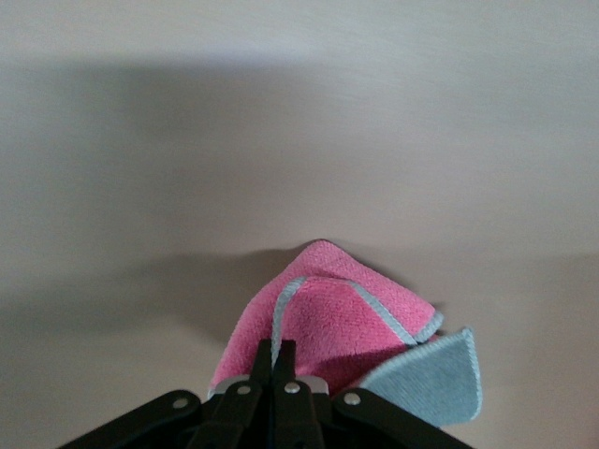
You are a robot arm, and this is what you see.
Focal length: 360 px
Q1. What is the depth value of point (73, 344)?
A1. 0.211 m

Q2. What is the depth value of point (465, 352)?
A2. 0.185 m

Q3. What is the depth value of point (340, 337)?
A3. 0.166 m

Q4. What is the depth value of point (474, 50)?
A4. 0.172 m

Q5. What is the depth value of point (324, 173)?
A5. 0.187 m

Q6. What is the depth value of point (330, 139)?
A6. 0.181 m

